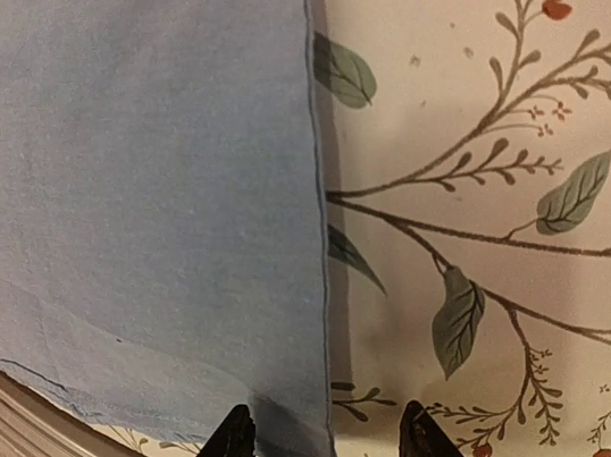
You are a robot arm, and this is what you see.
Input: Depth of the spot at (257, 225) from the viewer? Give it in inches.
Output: Approximately 3.6 inches.
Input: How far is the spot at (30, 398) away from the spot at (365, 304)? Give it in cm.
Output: Straight line: 20.4 centimeters.
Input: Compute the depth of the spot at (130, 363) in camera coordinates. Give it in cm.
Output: Somewhere near 12.2 centimeters.
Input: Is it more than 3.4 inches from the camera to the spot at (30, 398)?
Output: yes
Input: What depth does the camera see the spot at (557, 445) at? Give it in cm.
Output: The spot at (557, 445) sits about 8.7 centimeters away.
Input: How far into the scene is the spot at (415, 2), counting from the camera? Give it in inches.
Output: It's 2.7 inches away.
